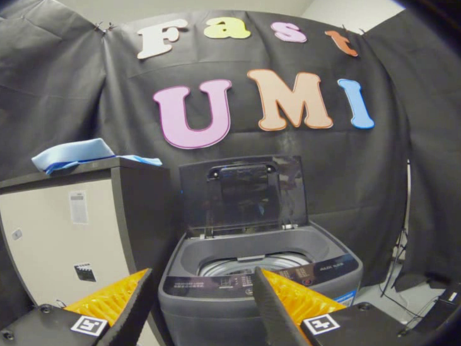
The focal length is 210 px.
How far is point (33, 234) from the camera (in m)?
0.280
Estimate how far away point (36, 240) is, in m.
0.281
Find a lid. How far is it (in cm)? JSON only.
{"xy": [242, 192], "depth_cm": 54.9}
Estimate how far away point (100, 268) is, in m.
0.276
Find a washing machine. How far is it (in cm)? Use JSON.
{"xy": [250, 230], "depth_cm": 54.9}
